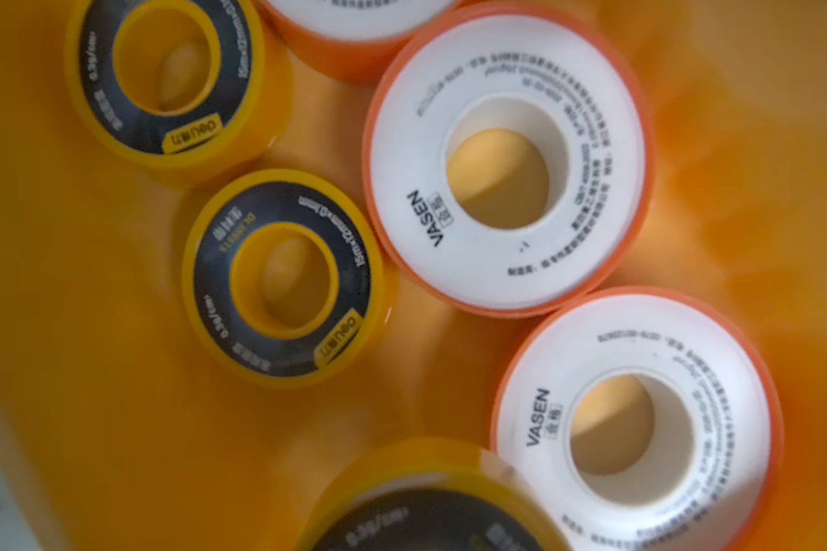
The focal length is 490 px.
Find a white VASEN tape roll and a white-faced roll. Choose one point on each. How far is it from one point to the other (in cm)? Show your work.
White VASEN tape roll: pixel (645, 520), depth: about 12.1 cm
White-faced roll: pixel (347, 8), depth: about 12.1 cm
Offset across the image: about 13.9 cm
Depth offset = 12.1 - 12.1 = 0.0 cm
Total distance = sqrt(offset across the image^2 + depth offset^2) = sqrt(13.9^2 + 0.0^2) = 13.9 cm
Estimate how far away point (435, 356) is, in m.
0.143
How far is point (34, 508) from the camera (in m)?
0.088
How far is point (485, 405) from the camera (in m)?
0.142
